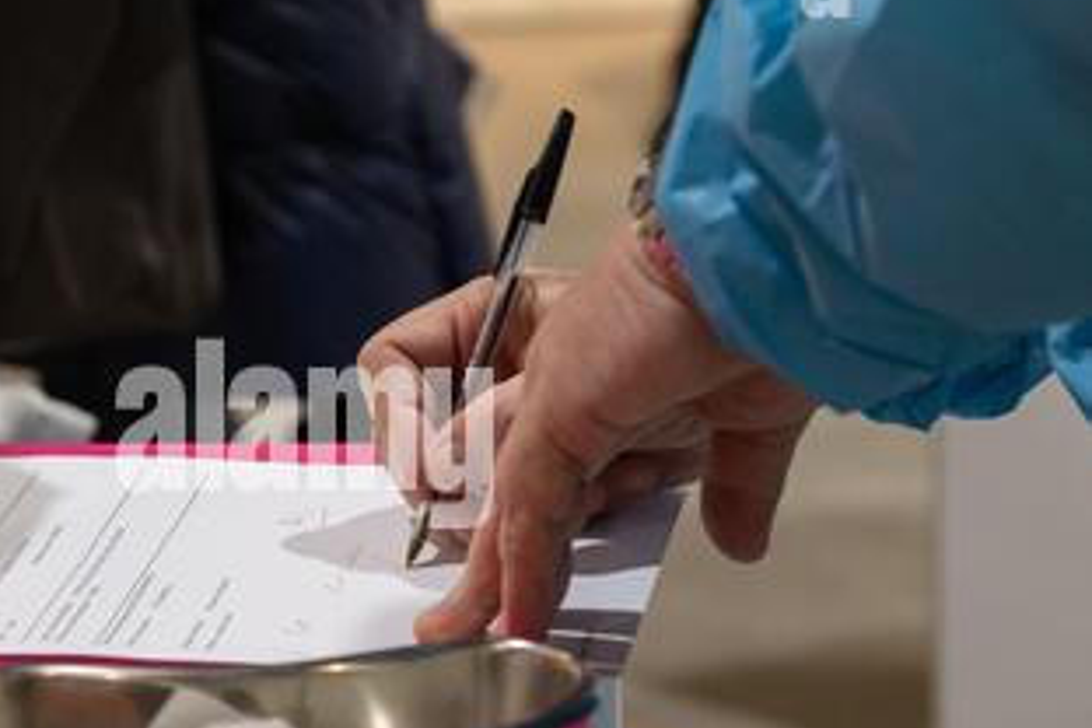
The point at (5, 596) from the white paper form seen at (187, 561), distance?
[A] 2 cm
[B] 6 cm
[C] 11 cm
[D] 4 cm
Answer: B
At what distance from the camera does the stainless steel bowl appear?
[A] 62 cm
[B] 31 cm
[C] 122 cm
[D] 16 cm
Answer: C
How far away from the viewer does the black pen sit?
[A] 142 cm
[B] 301 cm
[C] 637 cm
Answer: A
In this picture, how far from the camera is the white paper form?
[A] 139 cm
[B] 78 cm
[C] 24 cm
[D] 43 cm
Answer: A
what's the real distance the black pen seen at (509, 285) to the stainless steel bowl seen at (337, 712)
[A] 97 cm
[B] 25 cm
[C] 49 cm
[D] 193 cm
Answer: B
The point at (719, 47) and the point at (113, 596): distance?
[A] 26 cm
[B] 52 cm
Answer: A
How far away does the point at (719, 47) sit from the point where this was shot?
[A] 125 cm
[B] 257 cm
[C] 61 cm
[D] 527 cm
Answer: A
Is distance camera to the point at (5, 596) smaller than 200 cm?
[A] No
[B] Yes
Answer: B
